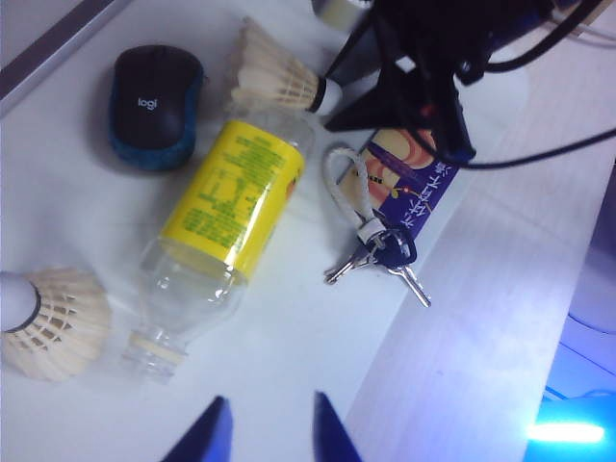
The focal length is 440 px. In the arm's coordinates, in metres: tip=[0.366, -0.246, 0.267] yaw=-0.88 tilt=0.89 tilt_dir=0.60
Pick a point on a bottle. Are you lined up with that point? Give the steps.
Bottle: at (197, 267)
Where the gripper would land if it went straight down: (260, 406)
Offset right in the picture ≈ -0.039 m
Offset up in the picture ≈ 0.067 m
Picture right, in the arm's axes = (cos(yaw), sin(yaw)) = (cos(-0.88), sin(-0.88)) = (0.637, -0.771)
Picture up, in the arm's axes = (-sin(yaw), cos(yaw)) = (0.771, 0.637)
Move = offset right × picture right + offset up × picture up = -0.039 × (0.637, -0.771) + 0.067 × (0.771, 0.637) = (0.027, 0.073) m
Target = tip + move = (0.366, -0.246) + (0.027, 0.073) = (0.393, -0.173) m
Length of the move = √(0.027² + 0.073²) = 0.078 m
Lined up (within 0.02 m)? 0.078 ≥ 0.02, so no
